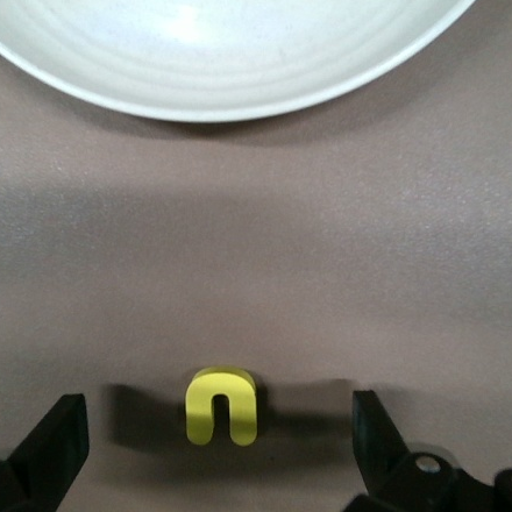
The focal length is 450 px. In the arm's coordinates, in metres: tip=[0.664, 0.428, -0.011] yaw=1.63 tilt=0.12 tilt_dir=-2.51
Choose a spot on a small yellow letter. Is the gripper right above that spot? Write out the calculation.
Small yellow letter: at (221, 384)
Where the gripper would land: (220, 398)
Gap right in the image ≈ 0.003 m
Gap up in the image ≈ 0.010 m
Image right, in the arm's axes = (cos(yaw), sin(yaw)) = (cos(1.63), sin(1.63)) = (-0.059, 0.998)
Image up, in the arm's axes = (-sin(yaw), cos(yaw)) = (-0.998, -0.059)
Move = gap right × image right + gap up × image up = 0.003 × (-0.059, 0.998) + 0.010 × (-0.998, -0.059) = (-0.010, 0.002) m
Goal = tip + move = (0.664, 0.428) + (-0.010, 0.002) = (0.654, 0.430) m
Distance to move = √((-0.010)² + 0.002²) = 0.010 m
Lined up (within 0.02 m)? 0.010 < 0.02, so yes
